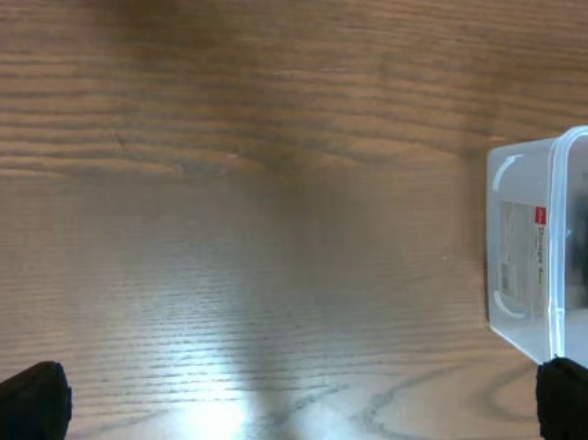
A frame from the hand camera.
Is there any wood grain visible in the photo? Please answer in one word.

Yes

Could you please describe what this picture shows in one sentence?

The picture looks down on a brown wooden surface with a clear plastic storage box partly in view at the right edge, and dark gripper tips showing in the two lower corners.

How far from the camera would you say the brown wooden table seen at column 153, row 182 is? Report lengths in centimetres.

33

